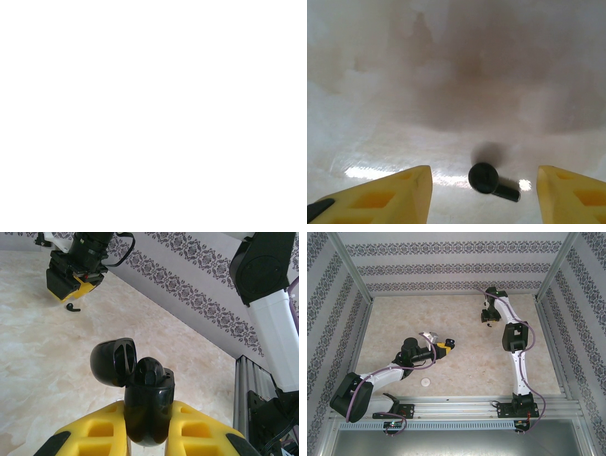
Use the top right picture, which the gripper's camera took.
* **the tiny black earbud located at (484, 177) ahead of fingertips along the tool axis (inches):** 0.3
